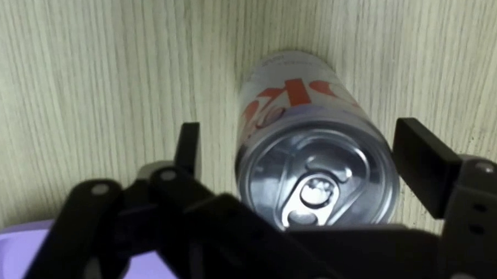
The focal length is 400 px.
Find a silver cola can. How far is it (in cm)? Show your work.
Position in the image: (318, 180)
Edge pixels: (238, 142), (381, 134)
Size in pixels = sqrt((381 - 238)**2 + (142 - 134)**2) = 143 px
Physical size ~ 5.0 cm
Distance from the camera = focal length * physical size / size in pixels = 400 * 5.0 / 143 = 14.0 cm
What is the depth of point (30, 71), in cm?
24.1
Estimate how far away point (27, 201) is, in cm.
27.1
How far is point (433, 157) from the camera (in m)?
0.131
